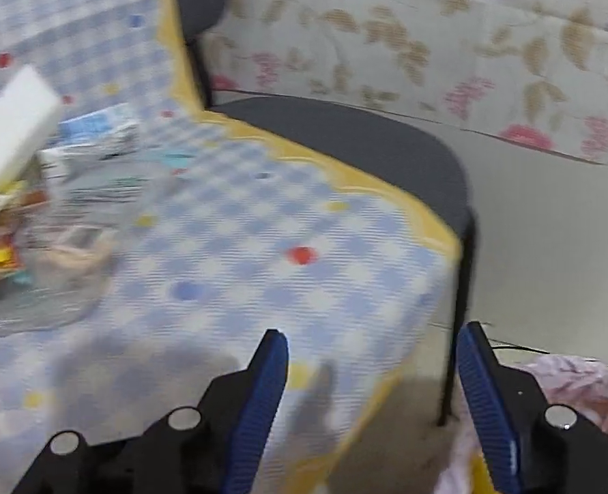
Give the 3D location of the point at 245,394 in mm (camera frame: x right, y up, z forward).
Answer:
(-14, -33, 90)

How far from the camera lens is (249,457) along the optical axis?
8.2cm

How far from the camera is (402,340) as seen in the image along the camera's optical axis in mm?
247

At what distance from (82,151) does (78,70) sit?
4.31 inches

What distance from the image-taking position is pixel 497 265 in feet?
2.095

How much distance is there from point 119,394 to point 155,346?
32mm

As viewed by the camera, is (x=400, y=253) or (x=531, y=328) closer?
(x=400, y=253)

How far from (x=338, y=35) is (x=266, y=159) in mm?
298

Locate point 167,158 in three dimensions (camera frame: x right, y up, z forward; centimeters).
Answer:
(-13.1, 8.1, 37.8)

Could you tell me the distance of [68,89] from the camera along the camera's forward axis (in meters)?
0.381

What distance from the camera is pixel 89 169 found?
1.203 ft

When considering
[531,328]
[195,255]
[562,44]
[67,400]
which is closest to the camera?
[67,400]

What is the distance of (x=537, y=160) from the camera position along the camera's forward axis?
50.8cm

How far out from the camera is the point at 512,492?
0.061 m

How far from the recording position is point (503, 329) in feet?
2.351

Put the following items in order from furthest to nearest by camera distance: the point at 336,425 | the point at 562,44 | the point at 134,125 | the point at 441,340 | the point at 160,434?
the point at 441,340, the point at 562,44, the point at 134,125, the point at 336,425, the point at 160,434

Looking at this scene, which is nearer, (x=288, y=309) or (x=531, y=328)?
(x=288, y=309)

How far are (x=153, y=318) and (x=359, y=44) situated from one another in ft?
1.558

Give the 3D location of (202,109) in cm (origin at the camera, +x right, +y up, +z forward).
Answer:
(-12.6, 16.3, 47.8)

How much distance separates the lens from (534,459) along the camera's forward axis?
0.063 meters

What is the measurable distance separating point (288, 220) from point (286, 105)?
21.6cm

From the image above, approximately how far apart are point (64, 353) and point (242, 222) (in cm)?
14.4

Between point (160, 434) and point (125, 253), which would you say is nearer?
point (160, 434)
